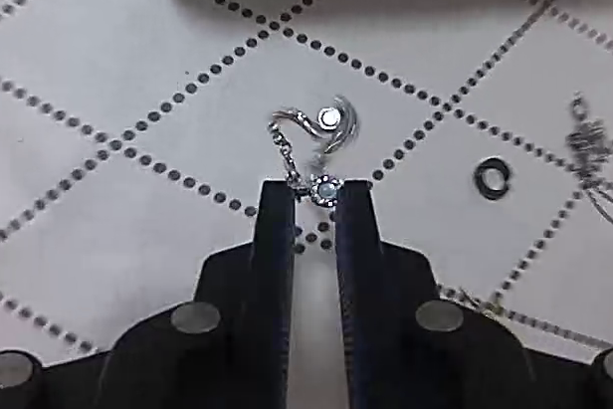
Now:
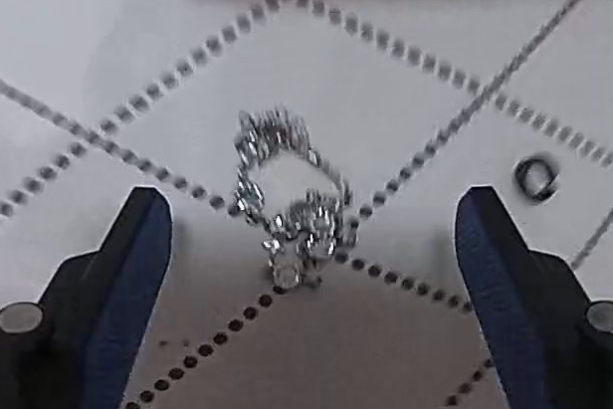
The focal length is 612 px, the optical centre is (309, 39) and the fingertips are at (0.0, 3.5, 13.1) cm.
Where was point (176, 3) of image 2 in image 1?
[182, 35]
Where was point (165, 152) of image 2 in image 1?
[176, 157]
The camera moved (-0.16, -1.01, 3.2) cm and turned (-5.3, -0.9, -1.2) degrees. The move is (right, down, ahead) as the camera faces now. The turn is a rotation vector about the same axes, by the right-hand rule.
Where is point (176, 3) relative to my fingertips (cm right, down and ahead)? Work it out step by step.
Same point in image 1: (182, 35)
Lens distortion: small
With the camera's turn undone = (182, 35) rotated by (5.3, 0.9, 1.2) degrees = (192, -24)
Disparity in y = -24 - 3 = -27 px
Pixels from centre = -24 - 39 = -63 px
Depth = (focal length · move down - pixels from centre · move ahead) / disparity = (612 · (-1.01) - (-63) · 3.2) / (-27) = (-618.12 - (-201.6)) / (-27) = -416.52 / (-27) = 15.4 cm
Right of the camera = (x - centre x) · depth / focal length = (176 - 309) · 15.4 / 612 = -3.3 cm
Down from the camera = (y - centre y) · depth / focal length = (3 - 39) · 15.4 / 612 = -0.9 cm
From the fingertips = (right, down, depth) - fingertips = (-3.3, -0.9, 15.4) - (0.0, 3.5, 13.1) = (-3.3, -4.4, 2.3) cm
Between the fingers? no
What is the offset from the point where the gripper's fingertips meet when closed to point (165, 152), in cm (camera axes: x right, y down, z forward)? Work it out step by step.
Same point in image 1: (176, 157)
Lens distortion: small
With the camera's turn undone = (176, 157) rotated by (5.3, 0.9, 1.2) degrees = (186, 96)
Disparity in y = 96 - 152 = -56 px
Pixels from centre = 96 - 39 = 57 px
Depth = (focal length · move down - pixels from centre · move ahead) / disparity = (612 · (-1.01) - 57 · 3.2) / (-56) = (-618.12 - 182.4) / (-56) = -800.52 / (-56) = 14.3 cm
Right of the camera = (x - centre x) · depth / focal length = (165 - 309) · 14.3 / 612 = -3.4 cm
Down from the camera = (y - centre y) · depth / focal length = (152 - 39) · 14.3 / 612 = 2.6 cm
From the fingertips = (right, down, depth) - fingertips = (-3.4, 2.6, 14.3) - (0.0, 3.5, 13.1) = (-3.4, -0.9, 1.2) cm
Between the fingers? maybe
